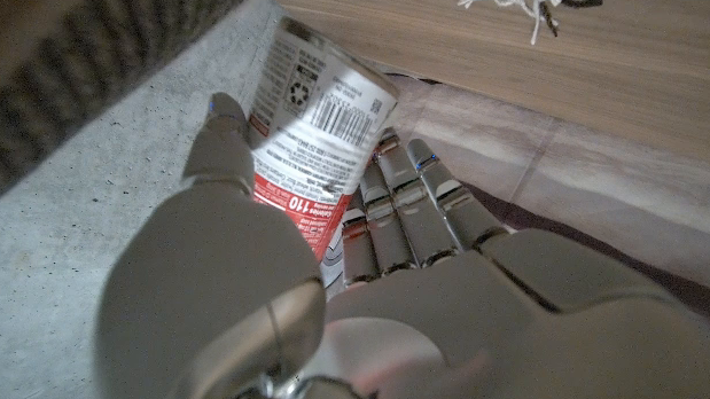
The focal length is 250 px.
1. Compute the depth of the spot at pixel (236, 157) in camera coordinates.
Looks like 0.077 metres.
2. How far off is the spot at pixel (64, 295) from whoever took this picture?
Approximately 0.642 metres.
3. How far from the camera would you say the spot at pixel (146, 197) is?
I'd estimate 0.662 metres.
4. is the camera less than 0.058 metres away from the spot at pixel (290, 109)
Nope
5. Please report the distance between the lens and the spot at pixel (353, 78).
It's about 0.091 metres away.
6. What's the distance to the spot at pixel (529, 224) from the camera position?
Roughly 0.415 metres from the viewpoint.
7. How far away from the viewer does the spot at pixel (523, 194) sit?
It's roughly 0.431 metres from the lens.
